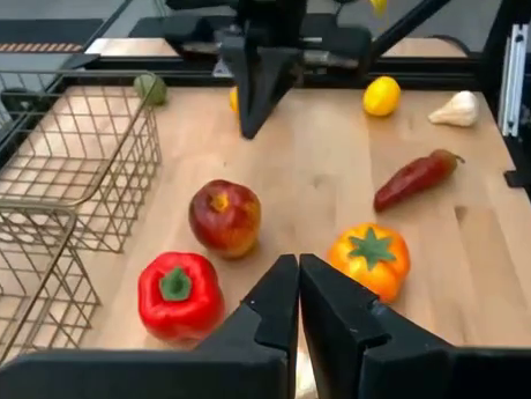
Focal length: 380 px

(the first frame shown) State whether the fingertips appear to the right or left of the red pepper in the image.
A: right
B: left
A: right
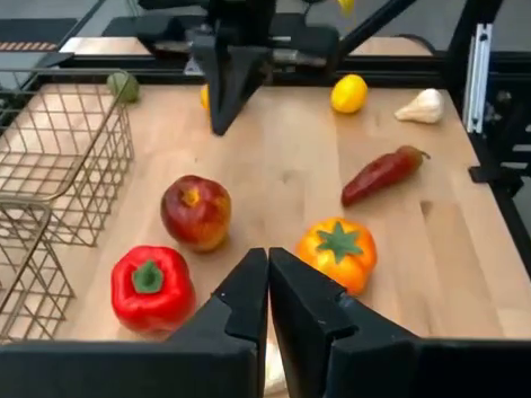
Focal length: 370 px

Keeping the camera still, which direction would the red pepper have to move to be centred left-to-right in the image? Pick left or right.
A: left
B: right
B: right
